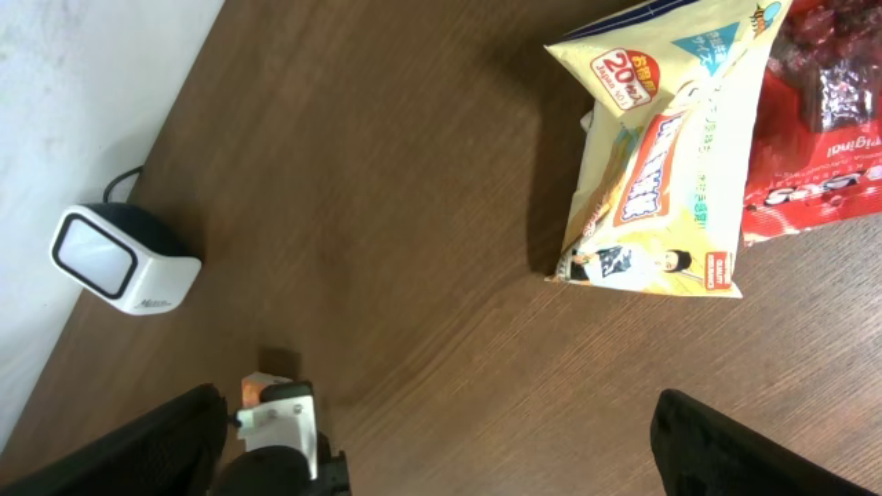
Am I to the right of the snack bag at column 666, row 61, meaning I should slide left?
no

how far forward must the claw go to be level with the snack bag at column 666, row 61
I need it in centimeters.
19.0 cm

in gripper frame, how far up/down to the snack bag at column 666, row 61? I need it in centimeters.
up: 6.3 cm

